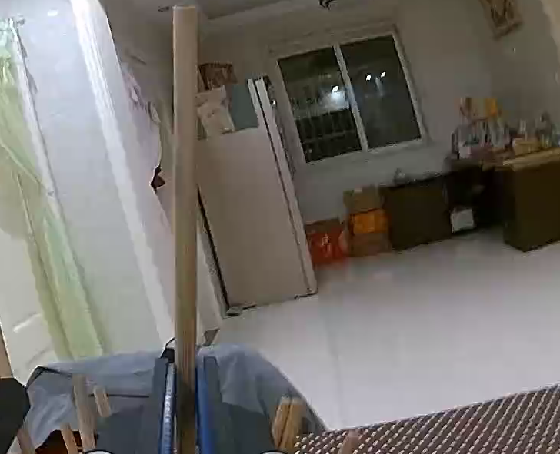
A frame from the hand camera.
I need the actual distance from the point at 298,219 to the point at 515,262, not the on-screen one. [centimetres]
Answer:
161 centimetres
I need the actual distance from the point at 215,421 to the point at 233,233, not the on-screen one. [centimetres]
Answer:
333 centimetres
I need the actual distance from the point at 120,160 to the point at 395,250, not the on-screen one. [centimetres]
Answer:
285 centimetres
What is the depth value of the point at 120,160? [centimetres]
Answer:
198 centimetres
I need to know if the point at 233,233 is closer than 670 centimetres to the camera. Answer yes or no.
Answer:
Yes
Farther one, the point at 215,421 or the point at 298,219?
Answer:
The point at 298,219
